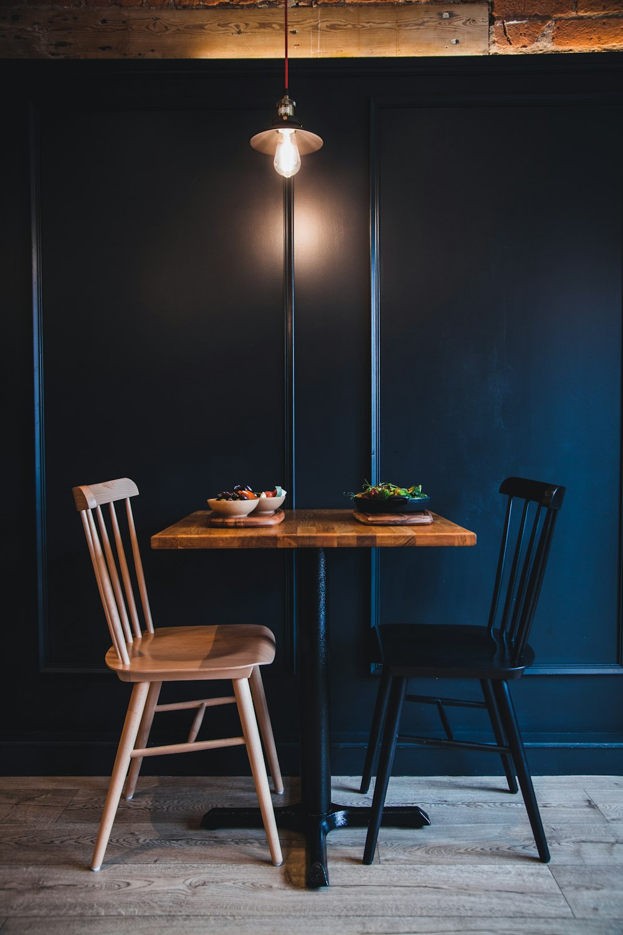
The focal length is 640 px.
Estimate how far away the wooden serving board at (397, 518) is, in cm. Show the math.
Edges: (355, 518), (433, 517)
Physical size ≈ 22.2 cm
Size in the image = √((433 − 355)² + (518 − 517)²) = 78 px
Depth = focal length × physical size / size in the image = 640 × 22.2 / 78 = 182.2 cm
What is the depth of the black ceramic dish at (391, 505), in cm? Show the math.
Edges: (354, 505), (428, 504)
Physical size ≈ 21.8 cm
Size in the image = √((428 − 354)² + (505 − 504)²) = 74 px
Depth = focal length × physical size / size in the image = 640 × 21.8 / 74 = 188.5 cm
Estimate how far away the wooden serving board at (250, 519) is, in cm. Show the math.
Edges: (208, 523), (284, 518)
Physical size ≈ 21.4 cm
Size in the image = √((284 − 208)² + (523 − 518)²) = 76 px
Depth = focal length × physical size / size in the image = 640 × 21.4 / 76 = 180.2 cm
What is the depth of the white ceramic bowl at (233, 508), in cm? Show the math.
Edges: (207, 503), (259, 502)
Physical size ≈ 14.4 cm
Size in the image = √((259 − 207)² + (503 − 502)²) = 52 px
Depth = focal length × physical size / size in the image = 640 × 14.4 / 52 = 177.2 cm
